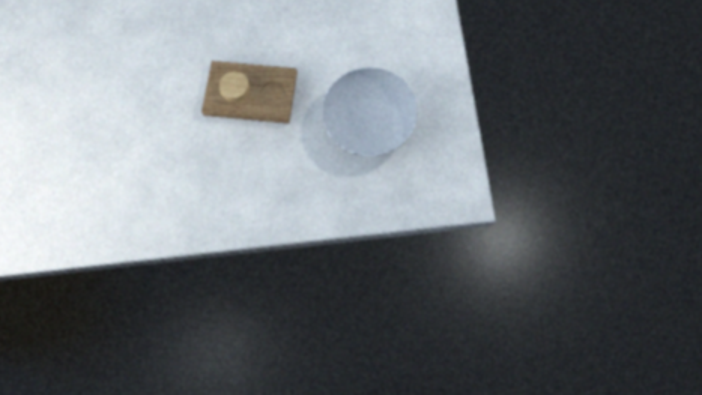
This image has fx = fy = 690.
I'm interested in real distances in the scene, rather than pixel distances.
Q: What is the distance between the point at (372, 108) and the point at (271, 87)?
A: 14.6 centimeters.
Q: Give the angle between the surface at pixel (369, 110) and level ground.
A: 0 degrees.
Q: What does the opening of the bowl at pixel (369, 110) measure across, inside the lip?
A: 12.7 centimeters.
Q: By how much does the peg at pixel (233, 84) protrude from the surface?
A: 1.5 centimeters.
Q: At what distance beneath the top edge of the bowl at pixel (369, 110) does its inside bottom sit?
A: 3.3 centimeters.
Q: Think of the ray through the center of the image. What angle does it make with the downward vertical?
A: 15 degrees.
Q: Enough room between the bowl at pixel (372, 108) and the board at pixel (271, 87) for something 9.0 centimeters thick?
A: No.
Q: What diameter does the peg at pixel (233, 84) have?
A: 4.0 centimeters.
